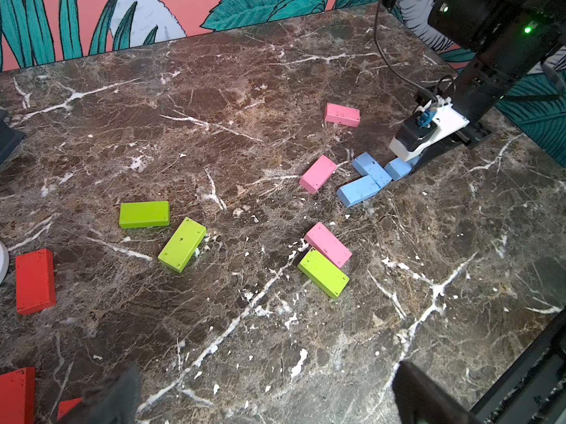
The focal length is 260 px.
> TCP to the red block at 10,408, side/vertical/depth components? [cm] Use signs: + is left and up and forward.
(+22.9, -15.5, +7.9)
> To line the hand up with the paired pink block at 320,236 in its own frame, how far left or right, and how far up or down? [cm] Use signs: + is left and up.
(-7.4, -8.3)
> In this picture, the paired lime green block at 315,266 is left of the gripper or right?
right
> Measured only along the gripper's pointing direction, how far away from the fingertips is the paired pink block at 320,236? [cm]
24.9
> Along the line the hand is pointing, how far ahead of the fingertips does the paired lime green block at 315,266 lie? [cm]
21.5
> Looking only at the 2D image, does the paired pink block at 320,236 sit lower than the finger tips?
no
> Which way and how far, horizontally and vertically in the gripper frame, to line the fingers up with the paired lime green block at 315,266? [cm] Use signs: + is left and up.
(-6.3, -10.4)
